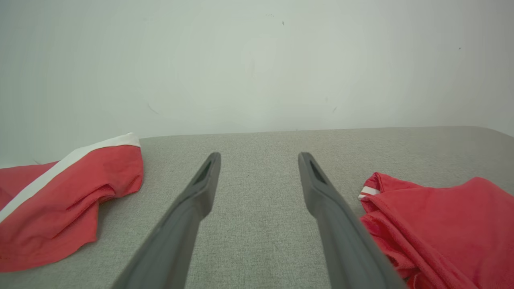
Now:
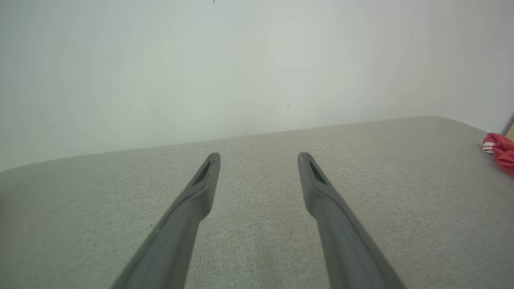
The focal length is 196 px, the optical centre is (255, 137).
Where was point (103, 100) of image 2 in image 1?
[192, 96]
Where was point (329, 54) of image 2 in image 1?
[377, 64]
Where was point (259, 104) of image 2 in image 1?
[310, 105]
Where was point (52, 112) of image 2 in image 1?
[156, 102]
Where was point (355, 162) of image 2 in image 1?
[392, 154]
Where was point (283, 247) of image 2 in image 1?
hidden
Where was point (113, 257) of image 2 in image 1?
[230, 188]
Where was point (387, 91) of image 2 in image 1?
[434, 99]
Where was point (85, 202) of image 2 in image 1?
[201, 160]
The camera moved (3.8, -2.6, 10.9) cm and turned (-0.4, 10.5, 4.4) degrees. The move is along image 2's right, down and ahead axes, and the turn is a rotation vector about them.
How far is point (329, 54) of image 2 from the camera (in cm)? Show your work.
Match in image 1: (377, 64)
Lens distortion: small
Without the rotation = (377, 64) rotated by (0.4, -10.5, -4.4) degrees = (327, 62)
Parallax in y = 62 - 54 = 8 px, too small to triangulate
Estimated depth ≈ 51.1 cm
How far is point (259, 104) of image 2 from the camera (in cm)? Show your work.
Match in image 1: (310, 105)
Lens distortion: small
Without the rotation = (310, 105) rotated by (0.4, -10.5, -4.4) degrees = (270, 102)
Parallax in x = 270 - 259 = 11 px
Pixels from centre = 270 - 255 = 15 px
Depth = (focal length · move right - pixels from centre · move ahead) / parallax = (196 · 3.8 - 15 · 10.9) / 11 = (744.8 - 163.5) / 11 = 581.3 / 11 = 52.8 cm
